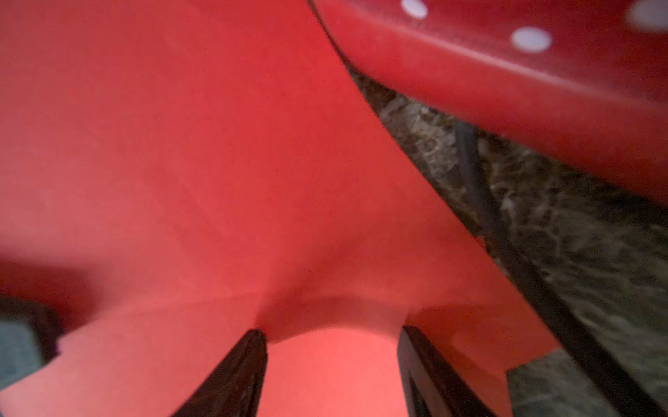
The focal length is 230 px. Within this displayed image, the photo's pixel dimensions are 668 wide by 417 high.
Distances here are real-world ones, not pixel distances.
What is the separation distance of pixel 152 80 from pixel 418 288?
13.1cm

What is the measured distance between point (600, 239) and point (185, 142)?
14.4 cm

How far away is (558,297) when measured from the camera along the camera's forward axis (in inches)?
2.94

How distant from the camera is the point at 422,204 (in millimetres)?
93

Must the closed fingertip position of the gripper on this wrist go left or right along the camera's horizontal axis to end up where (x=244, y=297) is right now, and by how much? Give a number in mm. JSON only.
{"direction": "left", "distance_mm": 36}

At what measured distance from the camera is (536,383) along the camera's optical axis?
79mm

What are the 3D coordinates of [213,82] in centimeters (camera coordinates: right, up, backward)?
(-4.8, 4.7, -9.5)

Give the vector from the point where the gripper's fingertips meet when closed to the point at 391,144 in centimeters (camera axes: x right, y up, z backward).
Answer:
(2.4, 7.5, -0.1)

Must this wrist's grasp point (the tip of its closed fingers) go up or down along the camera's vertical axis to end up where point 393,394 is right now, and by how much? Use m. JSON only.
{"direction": "down", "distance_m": 0.019}

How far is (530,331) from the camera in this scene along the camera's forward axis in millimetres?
78

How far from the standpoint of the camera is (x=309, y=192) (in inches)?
3.73

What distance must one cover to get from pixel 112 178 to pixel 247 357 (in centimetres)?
7.9

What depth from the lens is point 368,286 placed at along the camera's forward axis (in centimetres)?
9.4

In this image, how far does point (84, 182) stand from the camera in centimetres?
8.6

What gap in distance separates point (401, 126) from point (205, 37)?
3.43 inches

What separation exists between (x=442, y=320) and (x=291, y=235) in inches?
2.57

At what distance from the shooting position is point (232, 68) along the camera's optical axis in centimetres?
9.5

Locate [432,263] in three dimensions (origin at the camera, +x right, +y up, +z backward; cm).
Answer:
(3.9, -2.0, -9.0)

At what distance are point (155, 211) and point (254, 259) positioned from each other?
4.2 cm

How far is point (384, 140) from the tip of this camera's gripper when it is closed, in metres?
0.079

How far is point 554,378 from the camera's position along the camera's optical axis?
77 millimetres

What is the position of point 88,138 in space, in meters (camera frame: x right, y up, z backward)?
(-0.090, 0.024, -0.087)
